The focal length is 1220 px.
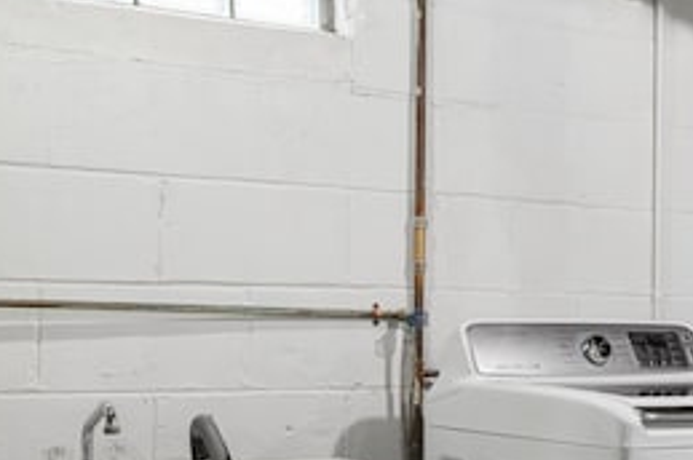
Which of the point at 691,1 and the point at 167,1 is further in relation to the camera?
the point at 691,1

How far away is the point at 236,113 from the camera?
2623 millimetres

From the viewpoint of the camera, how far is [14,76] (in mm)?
2452

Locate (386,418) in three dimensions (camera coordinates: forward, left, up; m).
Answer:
(2.71, -0.09, -0.42)

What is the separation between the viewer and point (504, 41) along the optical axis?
291 cm

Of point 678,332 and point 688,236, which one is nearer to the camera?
point 678,332

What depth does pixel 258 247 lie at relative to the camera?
8.61 feet

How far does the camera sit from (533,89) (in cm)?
294

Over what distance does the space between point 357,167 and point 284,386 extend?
50 centimetres

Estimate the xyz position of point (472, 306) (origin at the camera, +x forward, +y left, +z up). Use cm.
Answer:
(282, -29, -18)

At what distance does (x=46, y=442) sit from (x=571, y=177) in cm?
135

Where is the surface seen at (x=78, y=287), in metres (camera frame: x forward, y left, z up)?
(2.47, 0.51, -0.12)

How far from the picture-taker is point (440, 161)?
282 cm

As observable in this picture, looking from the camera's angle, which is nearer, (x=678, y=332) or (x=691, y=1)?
(x=678, y=332)

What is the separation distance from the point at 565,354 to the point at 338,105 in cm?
74

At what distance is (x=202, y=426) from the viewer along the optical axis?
2143mm

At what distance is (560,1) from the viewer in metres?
2.99

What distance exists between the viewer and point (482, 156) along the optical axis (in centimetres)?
286

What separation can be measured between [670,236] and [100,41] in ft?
4.82

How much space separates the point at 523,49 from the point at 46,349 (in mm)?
1292

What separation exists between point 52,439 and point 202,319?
1.23 ft
